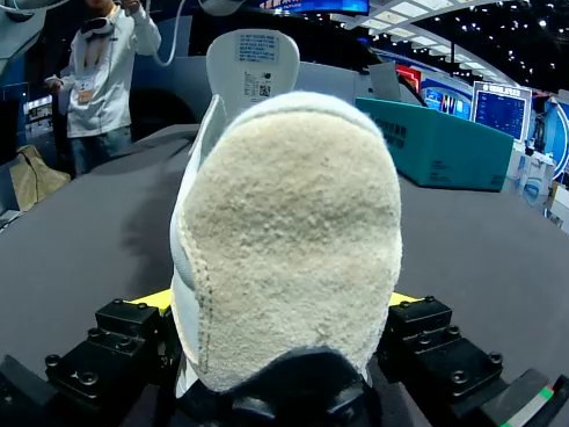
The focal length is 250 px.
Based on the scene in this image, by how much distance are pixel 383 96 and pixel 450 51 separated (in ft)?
22.61

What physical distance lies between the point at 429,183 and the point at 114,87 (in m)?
1.32

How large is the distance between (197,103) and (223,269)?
8.727 ft

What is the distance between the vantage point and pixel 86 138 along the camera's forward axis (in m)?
0.91

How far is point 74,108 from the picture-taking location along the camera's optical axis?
2.613ft

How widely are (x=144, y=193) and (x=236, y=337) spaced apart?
0.965 feet

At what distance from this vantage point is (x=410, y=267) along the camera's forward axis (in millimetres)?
194

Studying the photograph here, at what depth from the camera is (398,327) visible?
0.07 meters

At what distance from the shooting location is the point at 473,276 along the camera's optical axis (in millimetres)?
177

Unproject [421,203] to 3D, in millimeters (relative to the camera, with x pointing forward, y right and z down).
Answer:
(325, 203, -12)

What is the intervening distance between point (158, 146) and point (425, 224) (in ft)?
1.83

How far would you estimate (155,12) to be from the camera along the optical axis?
6.025 feet

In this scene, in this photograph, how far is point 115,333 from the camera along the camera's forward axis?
0.06m

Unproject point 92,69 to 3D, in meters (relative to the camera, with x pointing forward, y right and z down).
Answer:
(0.751, -0.920, -0.681)

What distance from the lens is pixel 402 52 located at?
4.66 metres

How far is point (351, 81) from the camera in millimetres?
2377

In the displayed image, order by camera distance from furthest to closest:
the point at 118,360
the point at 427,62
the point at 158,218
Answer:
the point at 427,62
the point at 158,218
the point at 118,360

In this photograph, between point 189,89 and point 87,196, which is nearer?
point 87,196

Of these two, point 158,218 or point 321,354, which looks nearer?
point 321,354

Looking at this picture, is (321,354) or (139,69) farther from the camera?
(139,69)

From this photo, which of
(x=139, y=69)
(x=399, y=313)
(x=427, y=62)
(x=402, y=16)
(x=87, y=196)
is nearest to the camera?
(x=399, y=313)

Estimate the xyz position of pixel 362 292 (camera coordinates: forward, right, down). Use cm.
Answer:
(5.5, 1.9, 1.9)

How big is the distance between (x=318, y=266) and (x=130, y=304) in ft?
0.23
